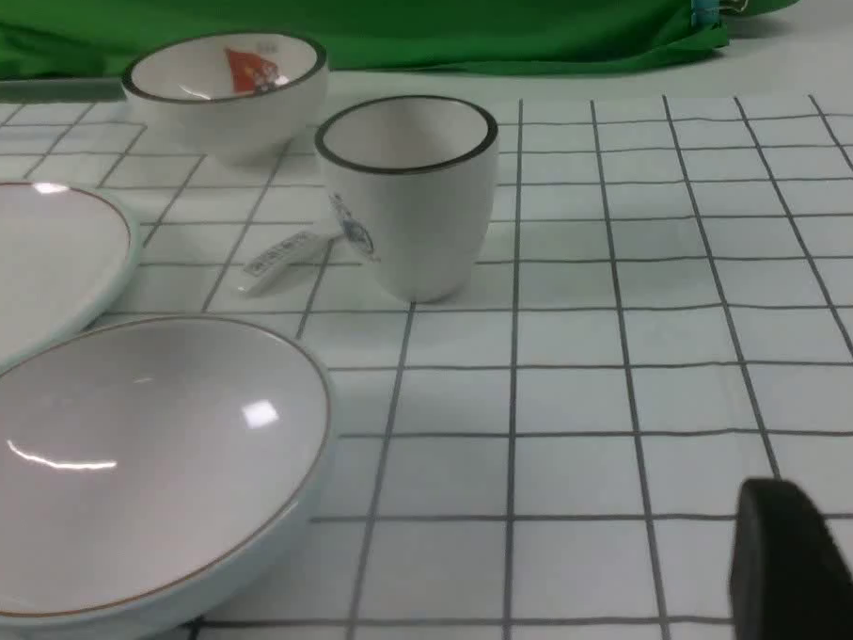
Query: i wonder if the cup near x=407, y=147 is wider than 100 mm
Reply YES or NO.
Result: NO
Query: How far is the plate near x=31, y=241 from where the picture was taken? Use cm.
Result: 43.0 cm
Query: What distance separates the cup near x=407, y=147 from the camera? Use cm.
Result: 40.5 cm
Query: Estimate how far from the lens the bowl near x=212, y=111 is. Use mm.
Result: 464 mm
